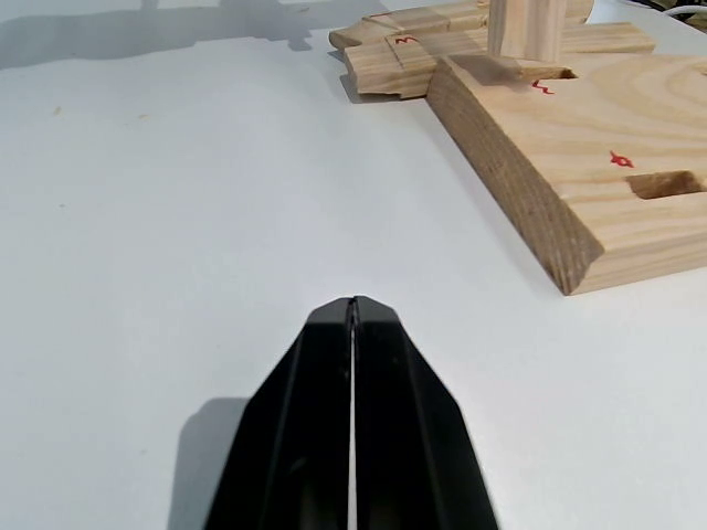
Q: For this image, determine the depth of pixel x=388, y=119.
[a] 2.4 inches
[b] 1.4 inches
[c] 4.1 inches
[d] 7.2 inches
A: d
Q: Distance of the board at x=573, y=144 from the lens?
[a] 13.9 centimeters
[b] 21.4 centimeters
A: a
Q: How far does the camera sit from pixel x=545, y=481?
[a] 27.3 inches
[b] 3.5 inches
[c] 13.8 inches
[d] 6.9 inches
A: b
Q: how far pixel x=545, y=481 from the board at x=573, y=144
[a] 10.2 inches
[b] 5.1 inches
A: b
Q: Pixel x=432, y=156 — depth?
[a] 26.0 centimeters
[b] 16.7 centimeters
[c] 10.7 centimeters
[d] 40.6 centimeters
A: b
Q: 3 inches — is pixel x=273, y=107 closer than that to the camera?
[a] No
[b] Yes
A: a
